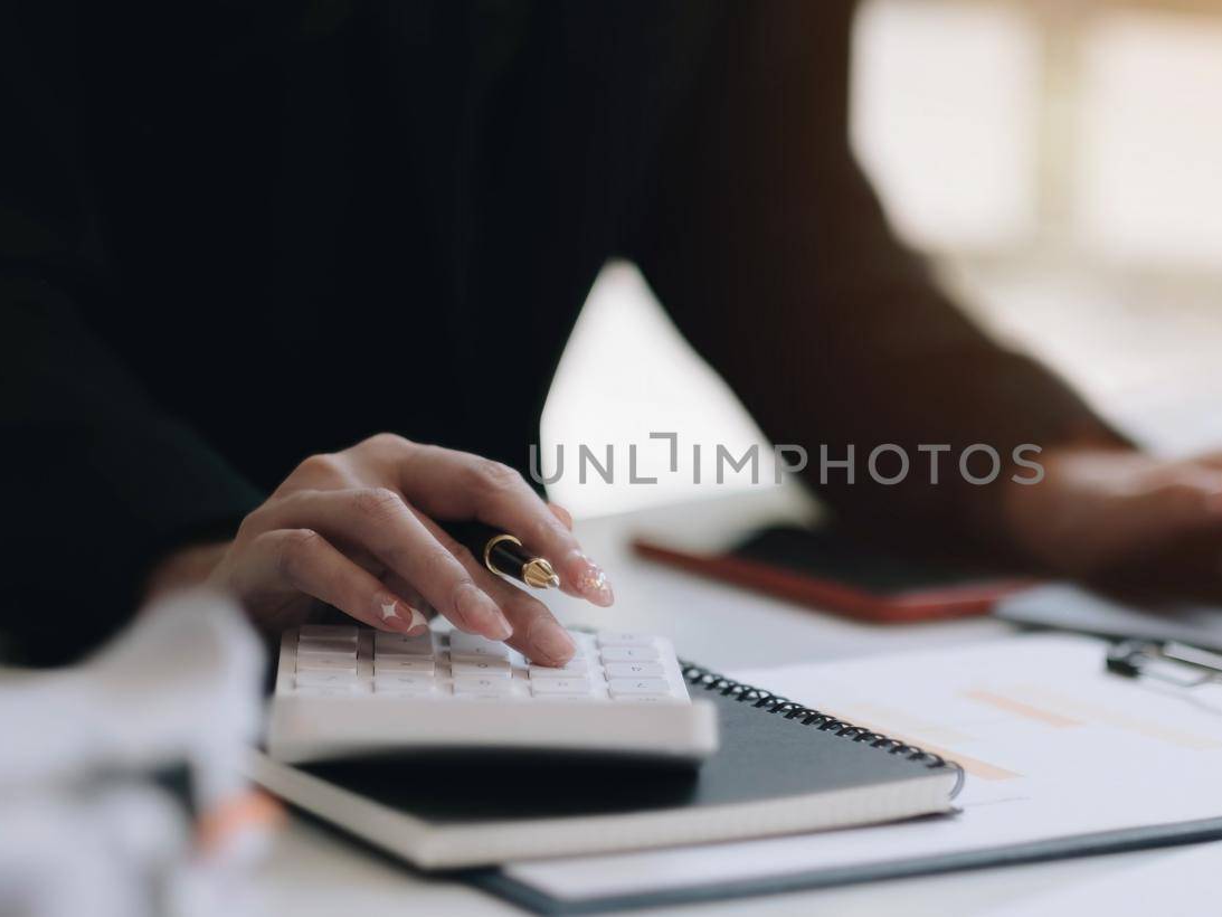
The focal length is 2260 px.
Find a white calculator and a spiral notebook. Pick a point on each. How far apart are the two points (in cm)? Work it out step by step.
White calculator: pixel (479, 697), depth ≈ 61.0 cm
Spiral notebook: pixel (630, 794), depth ≈ 60.2 cm
Offset in the image plane ≈ 4.8 cm
Depth offset = 61.0 - 60.2 = 0.8 cm
Straight-line distance = √(offset in the image plane² + depth offset²) = √(4.8² + 0.8²) = 4.9 cm
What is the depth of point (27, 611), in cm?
76.7
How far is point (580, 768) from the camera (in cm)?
61.7
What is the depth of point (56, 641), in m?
0.753
